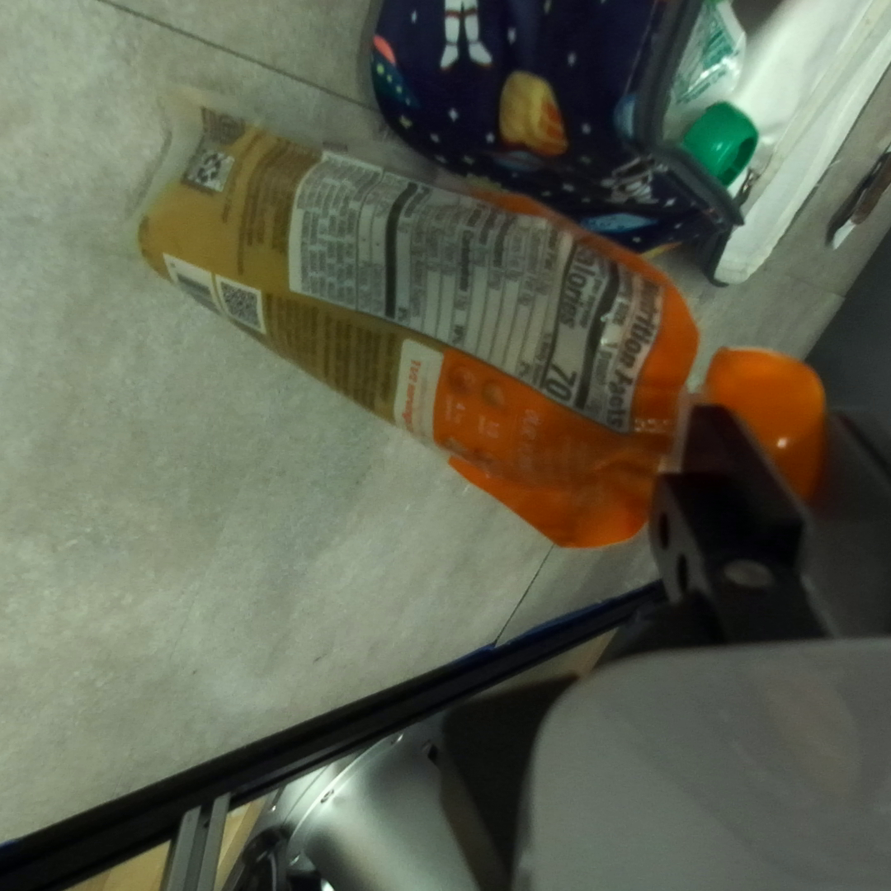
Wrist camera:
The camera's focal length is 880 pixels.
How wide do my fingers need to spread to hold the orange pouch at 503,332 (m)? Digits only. 0.054
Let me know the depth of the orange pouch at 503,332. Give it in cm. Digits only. 16.9
